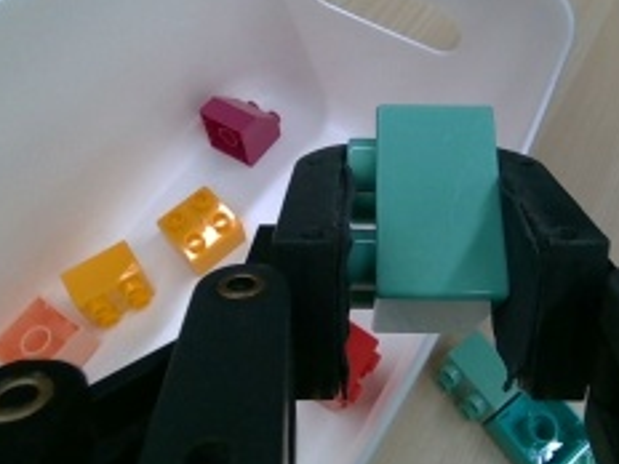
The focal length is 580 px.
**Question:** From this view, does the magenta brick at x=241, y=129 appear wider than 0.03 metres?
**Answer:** Yes

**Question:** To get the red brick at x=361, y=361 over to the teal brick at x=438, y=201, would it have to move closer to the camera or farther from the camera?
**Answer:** closer

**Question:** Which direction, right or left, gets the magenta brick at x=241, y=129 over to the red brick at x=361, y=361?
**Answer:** right

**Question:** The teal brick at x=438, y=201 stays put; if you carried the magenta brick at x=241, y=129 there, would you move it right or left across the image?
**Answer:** right

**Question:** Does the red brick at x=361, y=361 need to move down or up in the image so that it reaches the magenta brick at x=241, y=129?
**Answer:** up

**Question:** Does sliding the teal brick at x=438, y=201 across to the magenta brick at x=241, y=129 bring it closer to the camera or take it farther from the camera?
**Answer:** farther

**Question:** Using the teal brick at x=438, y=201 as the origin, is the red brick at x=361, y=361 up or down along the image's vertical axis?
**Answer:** down

